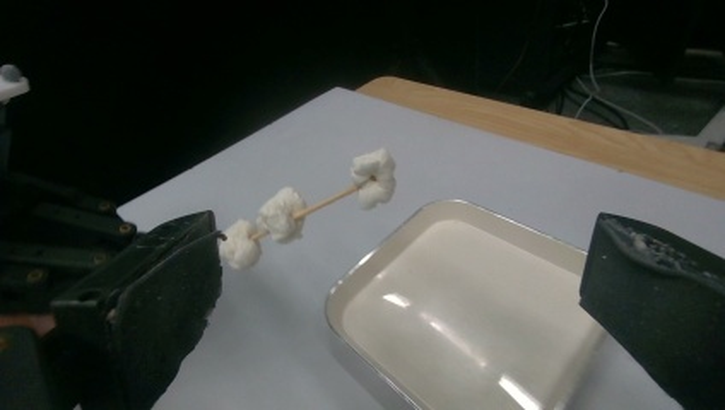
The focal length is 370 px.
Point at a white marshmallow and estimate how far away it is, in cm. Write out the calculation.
Location: (276, 219)
Edges: (270, 232), (303, 200)
Size in the image = √((303 − 270)² + (232 − 200)²) = 46 px
Actual size ≈ 2.0 cm
Depth = focal length × actual size ÷ size in the image = 370 × 2.0 ÷ 46 = 16.1 cm
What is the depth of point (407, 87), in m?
0.576
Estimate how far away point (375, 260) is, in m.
0.285
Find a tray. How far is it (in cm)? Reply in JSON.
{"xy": [453, 311], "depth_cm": 25.2}
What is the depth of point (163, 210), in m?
0.417
